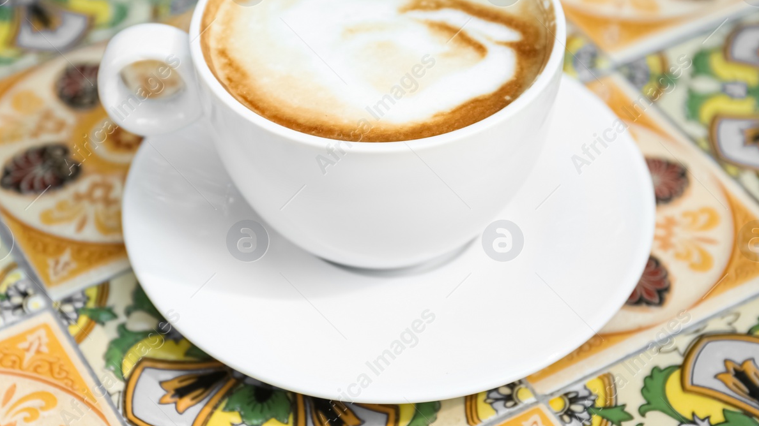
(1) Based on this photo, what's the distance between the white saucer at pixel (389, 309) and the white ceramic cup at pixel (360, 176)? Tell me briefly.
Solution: roughly 5.1cm
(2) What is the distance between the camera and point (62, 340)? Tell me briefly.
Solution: Somewhere near 48.4cm.
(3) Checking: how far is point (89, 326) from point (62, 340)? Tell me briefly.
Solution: Looks like 0.9cm.
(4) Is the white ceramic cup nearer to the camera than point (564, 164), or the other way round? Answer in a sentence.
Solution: The nearer one is the white ceramic cup.
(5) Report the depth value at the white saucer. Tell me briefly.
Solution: Approximately 45.9cm.
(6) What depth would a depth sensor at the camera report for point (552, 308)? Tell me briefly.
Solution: Depth: 45.4cm.
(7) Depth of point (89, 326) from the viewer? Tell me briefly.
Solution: 48.7cm.
